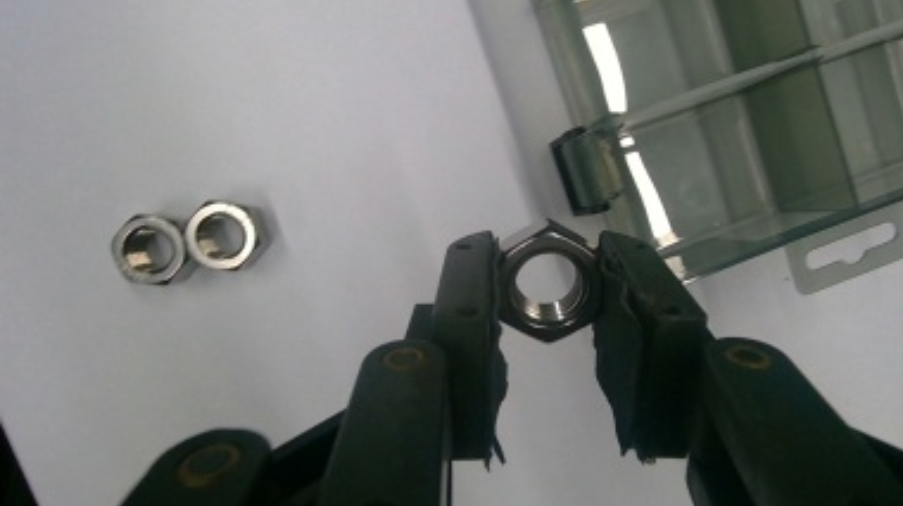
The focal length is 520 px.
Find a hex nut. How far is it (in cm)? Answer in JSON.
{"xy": [148, 245], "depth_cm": 16.6}
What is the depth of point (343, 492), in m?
0.049
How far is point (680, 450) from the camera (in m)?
0.078
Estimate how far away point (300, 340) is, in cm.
17.5
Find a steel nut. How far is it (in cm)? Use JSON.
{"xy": [224, 236], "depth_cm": 16.9}
